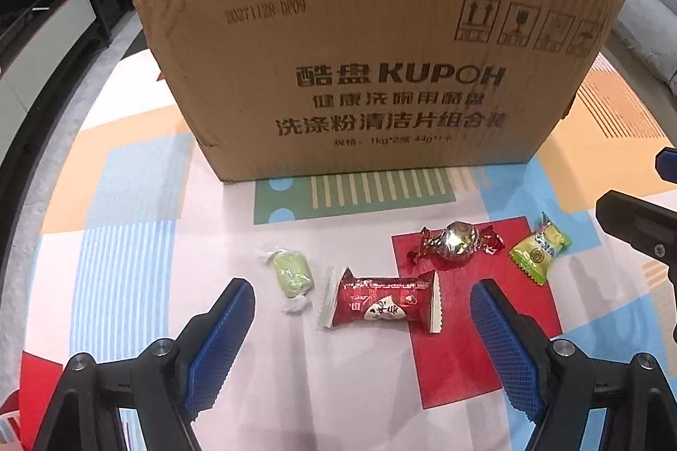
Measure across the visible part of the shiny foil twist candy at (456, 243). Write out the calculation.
Actual size ≈ 2.3 cm
Endpoints: (456, 221), (456, 262)
Size in pixels = 262 − 221 = 41 px
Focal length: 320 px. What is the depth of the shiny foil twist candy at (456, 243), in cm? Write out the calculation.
Depth = focal length × actual size ÷ size in pixels = 320 × 2.3 ÷ 41 = 18.0 cm
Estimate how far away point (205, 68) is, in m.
0.127
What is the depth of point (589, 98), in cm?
28.2
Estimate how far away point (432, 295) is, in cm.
16.4
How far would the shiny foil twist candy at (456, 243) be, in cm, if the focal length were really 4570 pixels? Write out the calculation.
Depth = focal length × actual size ÷ size in pixels = 4570 × 2.3 ÷ 41 = 256.4 cm
